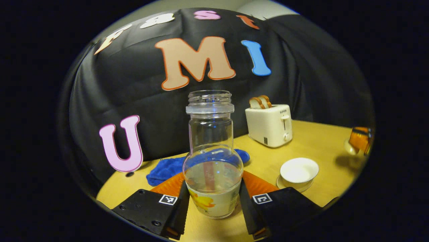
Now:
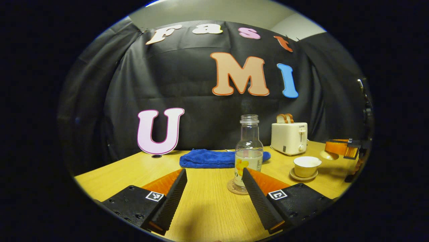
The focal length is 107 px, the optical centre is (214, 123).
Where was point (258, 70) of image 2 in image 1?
[218, 50]
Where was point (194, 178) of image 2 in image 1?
hidden
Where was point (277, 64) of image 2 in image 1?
[242, 41]
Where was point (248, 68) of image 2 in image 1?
[205, 49]
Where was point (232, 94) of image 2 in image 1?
[187, 85]
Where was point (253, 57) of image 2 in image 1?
[210, 37]
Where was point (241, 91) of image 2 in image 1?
[199, 78]
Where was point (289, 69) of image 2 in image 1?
[257, 45]
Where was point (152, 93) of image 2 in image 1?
[104, 105]
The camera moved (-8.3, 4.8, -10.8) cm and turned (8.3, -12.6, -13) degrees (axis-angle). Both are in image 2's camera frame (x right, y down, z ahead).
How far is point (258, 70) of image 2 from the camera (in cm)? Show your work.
Same point in image 1: (218, 50)
Lens distortion: too large to triangulate
Depth ≈ 60.7 cm
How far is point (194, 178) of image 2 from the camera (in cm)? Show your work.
Same point in image 1: hidden, so can't triangulate
Depth ≈ 30.0 cm
